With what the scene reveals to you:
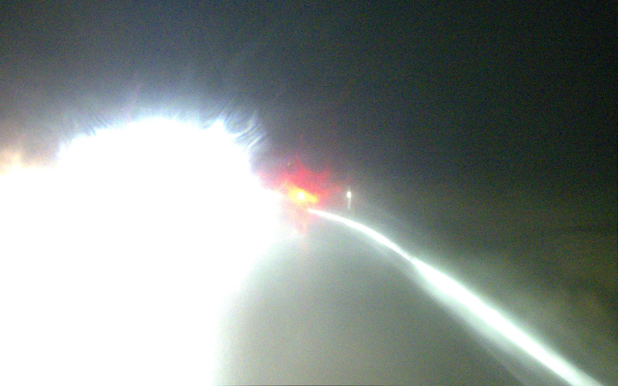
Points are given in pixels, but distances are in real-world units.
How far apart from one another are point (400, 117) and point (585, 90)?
21888 mm

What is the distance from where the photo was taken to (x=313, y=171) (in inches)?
988

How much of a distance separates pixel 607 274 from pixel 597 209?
10454 mm

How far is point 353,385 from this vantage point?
321 inches

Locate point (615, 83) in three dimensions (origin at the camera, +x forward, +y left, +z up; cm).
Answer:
(2272, -636, 216)

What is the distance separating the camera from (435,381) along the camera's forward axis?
845 centimetres

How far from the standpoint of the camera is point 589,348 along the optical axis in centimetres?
858

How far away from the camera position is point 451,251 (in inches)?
731

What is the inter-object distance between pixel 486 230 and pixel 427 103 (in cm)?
2442

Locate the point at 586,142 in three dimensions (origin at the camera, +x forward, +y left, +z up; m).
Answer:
(29.09, -7.37, 1.21)

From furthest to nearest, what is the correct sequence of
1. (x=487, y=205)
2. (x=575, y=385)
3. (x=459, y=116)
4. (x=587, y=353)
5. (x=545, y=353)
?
(x=459, y=116) > (x=487, y=205) > (x=545, y=353) > (x=587, y=353) > (x=575, y=385)

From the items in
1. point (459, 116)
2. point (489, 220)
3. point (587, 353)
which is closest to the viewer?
point (587, 353)

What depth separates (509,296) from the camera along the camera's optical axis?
39.4 ft

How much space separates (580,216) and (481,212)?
337 centimetres

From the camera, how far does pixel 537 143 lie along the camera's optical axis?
32.5 m

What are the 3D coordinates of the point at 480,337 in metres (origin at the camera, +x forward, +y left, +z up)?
(10.51, -1.65, -1.41)

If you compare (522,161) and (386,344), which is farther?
(522,161)

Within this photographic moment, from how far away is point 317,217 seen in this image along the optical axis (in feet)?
82.8

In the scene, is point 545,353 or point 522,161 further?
point 522,161

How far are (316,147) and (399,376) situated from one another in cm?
1656

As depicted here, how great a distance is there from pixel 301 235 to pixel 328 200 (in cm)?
101

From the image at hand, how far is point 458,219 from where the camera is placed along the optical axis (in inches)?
1101
